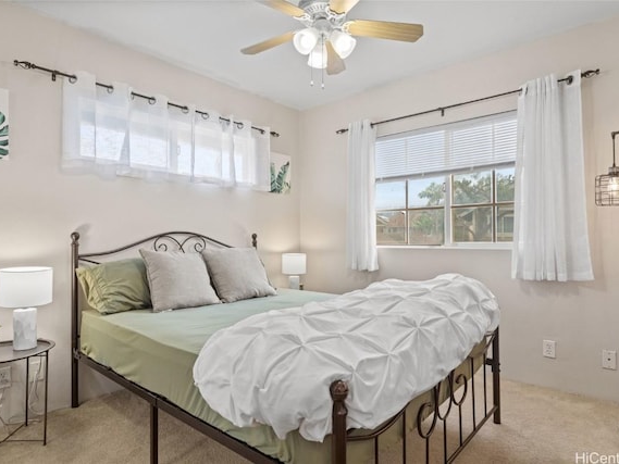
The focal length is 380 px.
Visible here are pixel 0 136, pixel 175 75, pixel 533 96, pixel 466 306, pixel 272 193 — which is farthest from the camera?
pixel 272 193

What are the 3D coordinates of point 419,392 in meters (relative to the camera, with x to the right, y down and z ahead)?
(0.39, 0.58, 1.34)

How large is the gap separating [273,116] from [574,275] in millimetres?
3235

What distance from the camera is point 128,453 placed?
2.07m

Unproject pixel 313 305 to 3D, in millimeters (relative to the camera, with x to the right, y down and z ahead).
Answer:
(20, 337, 1712)

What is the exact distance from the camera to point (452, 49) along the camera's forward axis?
10.1ft

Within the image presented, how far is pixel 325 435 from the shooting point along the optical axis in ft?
3.63

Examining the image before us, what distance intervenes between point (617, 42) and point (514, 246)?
5.18 ft

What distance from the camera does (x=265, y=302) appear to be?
9.22 feet

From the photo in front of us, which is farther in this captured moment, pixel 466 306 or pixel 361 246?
pixel 361 246

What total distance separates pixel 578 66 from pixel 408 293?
2318mm

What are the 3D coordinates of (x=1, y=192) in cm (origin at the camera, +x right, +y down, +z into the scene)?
(-195, -25, 243)

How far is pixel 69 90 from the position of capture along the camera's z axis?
270 centimetres

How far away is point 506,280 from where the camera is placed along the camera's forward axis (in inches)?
121

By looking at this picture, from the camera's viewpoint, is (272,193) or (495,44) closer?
(495,44)

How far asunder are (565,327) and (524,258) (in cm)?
59

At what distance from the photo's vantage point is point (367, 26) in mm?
2108

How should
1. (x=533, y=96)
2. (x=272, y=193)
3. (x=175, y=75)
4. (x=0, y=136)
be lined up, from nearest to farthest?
(x=0, y=136), (x=533, y=96), (x=175, y=75), (x=272, y=193)

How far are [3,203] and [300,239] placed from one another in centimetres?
282

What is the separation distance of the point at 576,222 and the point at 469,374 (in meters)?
1.47

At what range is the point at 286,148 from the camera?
4416mm

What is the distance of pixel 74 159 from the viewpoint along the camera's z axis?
106 inches

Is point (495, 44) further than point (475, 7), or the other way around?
point (495, 44)
